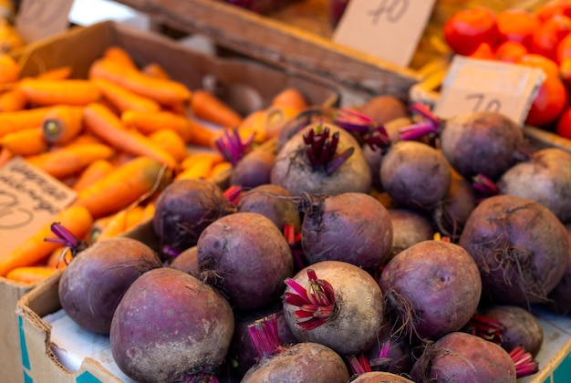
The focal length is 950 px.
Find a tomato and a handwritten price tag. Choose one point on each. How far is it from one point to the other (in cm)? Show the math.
Tomato: pixel (471, 29), depth ≈ 116.8 cm
Handwritten price tag: pixel (488, 88), depth ≈ 109.6 cm
Gap across the image ≈ 8.1 cm
Depth gap = 116.8 − 109.6 = 7.2 cm
Distance = √(gap across the image² + depth gap²) = √(8.1² + 7.2²) = 10.8 cm
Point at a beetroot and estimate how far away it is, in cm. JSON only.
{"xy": [431, 288], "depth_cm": 84.9}
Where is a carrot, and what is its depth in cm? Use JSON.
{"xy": [140, 82], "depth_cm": 132.6}
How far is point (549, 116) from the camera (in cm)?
109.6
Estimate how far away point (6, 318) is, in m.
0.979
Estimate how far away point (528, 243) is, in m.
0.908
